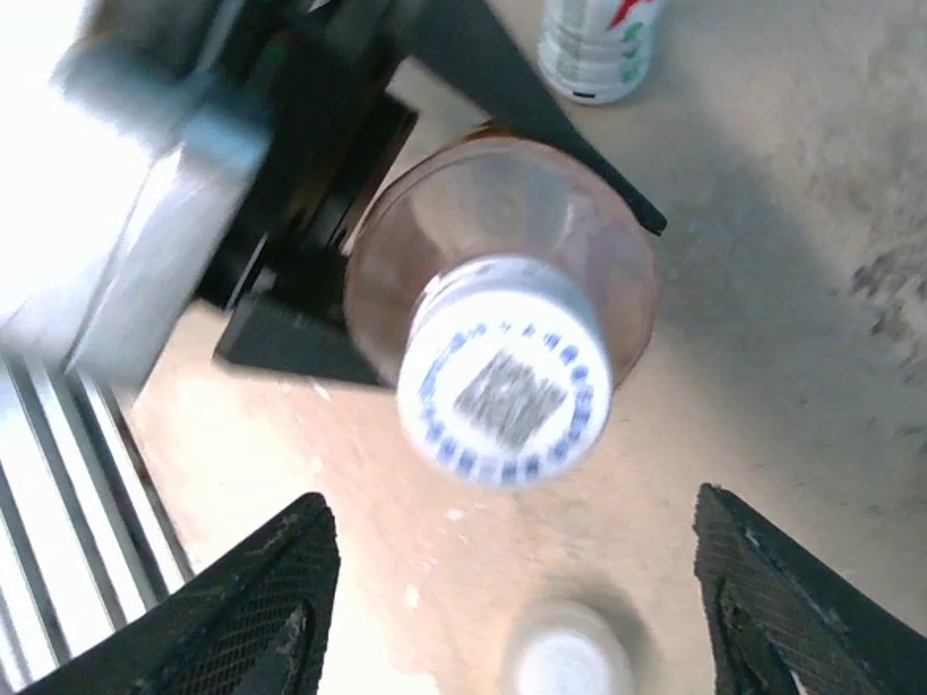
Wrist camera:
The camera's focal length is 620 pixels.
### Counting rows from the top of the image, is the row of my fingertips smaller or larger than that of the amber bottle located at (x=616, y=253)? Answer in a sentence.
The row number is larger for the fingertips.

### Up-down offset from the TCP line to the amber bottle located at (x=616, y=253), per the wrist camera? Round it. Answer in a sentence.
Go 3 cm up.

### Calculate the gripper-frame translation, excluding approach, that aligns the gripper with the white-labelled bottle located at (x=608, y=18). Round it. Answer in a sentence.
Shift 5 cm right and 6 cm up.

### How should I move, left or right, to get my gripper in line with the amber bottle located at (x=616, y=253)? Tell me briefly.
right

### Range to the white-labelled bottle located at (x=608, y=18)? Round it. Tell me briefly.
Maybe 30 cm.

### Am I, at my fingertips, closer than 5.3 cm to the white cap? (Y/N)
Y

